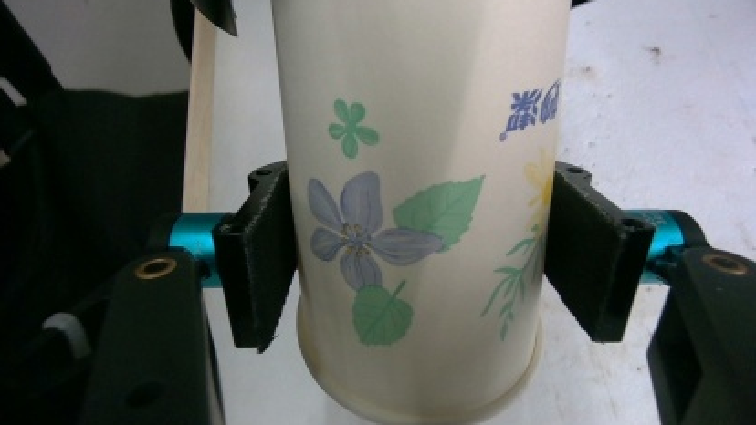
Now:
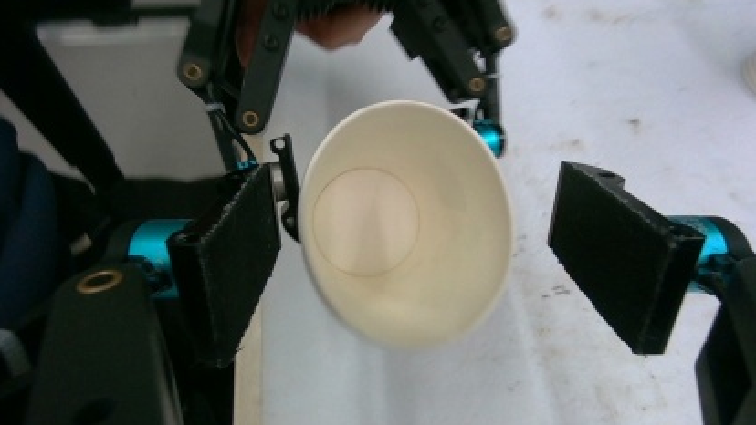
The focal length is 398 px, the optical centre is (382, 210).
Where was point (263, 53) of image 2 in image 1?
moved
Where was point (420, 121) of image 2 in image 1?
moved
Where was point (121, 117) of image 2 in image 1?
[71, 31]
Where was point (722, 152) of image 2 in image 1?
[748, 91]
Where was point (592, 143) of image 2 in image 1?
[606, 71]
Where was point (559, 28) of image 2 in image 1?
out of view
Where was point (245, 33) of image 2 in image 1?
out of view
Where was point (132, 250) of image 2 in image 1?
on the gripper
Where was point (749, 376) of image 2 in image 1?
on the gripper
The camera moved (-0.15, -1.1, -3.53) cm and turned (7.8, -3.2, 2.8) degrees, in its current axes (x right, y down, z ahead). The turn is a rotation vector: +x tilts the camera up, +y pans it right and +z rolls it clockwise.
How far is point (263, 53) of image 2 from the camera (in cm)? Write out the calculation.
In image 1: it moved, so can't triangulate
Depth ≈ 12.9 cm
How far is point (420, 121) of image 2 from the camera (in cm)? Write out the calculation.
In image 1: it moved, so can't triangulate
Depth ≈ 12.7 cm
